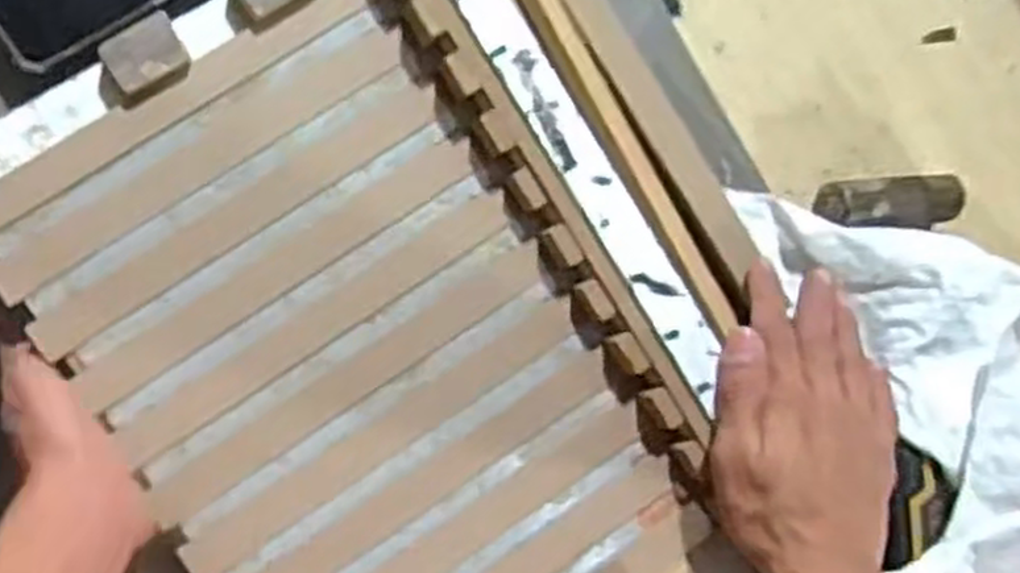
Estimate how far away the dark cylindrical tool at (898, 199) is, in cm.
53.3
